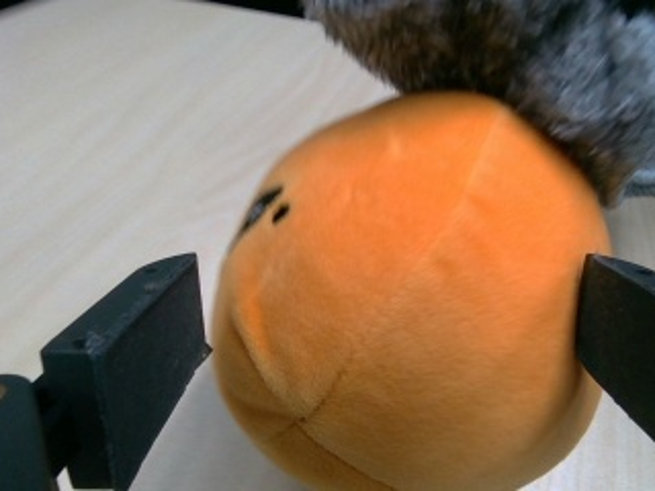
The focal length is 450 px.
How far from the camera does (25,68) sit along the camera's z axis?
37.8cm

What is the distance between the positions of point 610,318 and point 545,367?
0.049ft

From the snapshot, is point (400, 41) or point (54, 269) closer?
point (400, 41)

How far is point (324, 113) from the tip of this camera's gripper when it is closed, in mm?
239

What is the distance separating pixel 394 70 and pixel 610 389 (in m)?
0.093

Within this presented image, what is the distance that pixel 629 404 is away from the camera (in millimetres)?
74

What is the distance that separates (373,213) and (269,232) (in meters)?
0.023

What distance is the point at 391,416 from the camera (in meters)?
0.077

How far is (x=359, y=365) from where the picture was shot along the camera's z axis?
8.6 cm

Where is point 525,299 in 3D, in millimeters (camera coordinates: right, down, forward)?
(36, 10, 80)

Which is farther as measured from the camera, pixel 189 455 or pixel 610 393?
pixel 189 455

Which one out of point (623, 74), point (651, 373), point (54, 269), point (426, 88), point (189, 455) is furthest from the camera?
point (54, 269)

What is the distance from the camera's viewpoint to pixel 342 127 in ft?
0.334

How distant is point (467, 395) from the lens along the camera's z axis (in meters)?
0.084

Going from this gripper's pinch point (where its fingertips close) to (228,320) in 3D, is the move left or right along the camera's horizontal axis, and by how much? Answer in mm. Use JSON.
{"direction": "left", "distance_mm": 34}

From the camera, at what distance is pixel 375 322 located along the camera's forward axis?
0.085 meters

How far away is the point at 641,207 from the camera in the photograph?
256mm

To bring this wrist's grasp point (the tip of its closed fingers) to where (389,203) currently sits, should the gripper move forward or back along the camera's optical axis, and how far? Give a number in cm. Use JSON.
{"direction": "back", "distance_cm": 1.9}

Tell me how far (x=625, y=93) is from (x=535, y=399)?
7.7cm

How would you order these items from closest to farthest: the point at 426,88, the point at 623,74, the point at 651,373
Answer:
the point at 651,373 < the point at 623,74 < the point at 426,88

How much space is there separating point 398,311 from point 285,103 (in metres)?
0.283

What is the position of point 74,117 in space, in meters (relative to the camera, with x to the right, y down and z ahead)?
(-0.180, -0.092, 0.324)

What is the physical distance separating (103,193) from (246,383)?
21.3 cm

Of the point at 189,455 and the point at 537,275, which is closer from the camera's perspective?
the point at 537,275

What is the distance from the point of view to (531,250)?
0.272 ft

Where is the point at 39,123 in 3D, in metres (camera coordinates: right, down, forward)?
(-0.201, -0.085, 0.319)

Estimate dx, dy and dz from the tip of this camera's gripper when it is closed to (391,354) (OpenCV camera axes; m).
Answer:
(-0.003, 0.014, -0.028)
